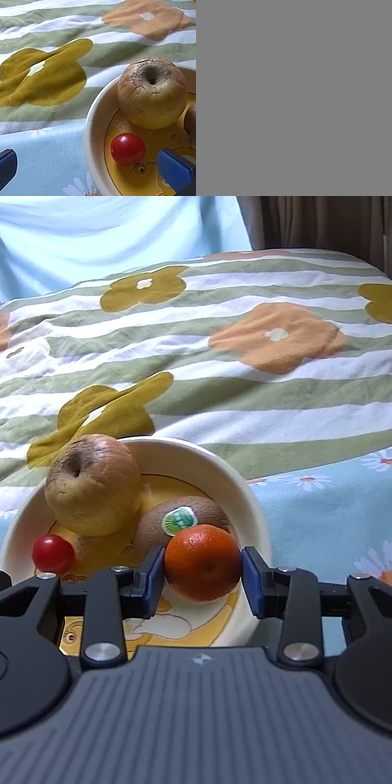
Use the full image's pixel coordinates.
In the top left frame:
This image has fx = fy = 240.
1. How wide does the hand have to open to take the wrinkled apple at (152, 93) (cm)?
6.6
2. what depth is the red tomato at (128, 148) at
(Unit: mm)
210
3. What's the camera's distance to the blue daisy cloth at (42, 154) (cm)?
24.1
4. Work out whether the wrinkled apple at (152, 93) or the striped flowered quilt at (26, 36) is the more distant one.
striped flowered quilt
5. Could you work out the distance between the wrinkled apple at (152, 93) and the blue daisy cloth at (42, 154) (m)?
0.126
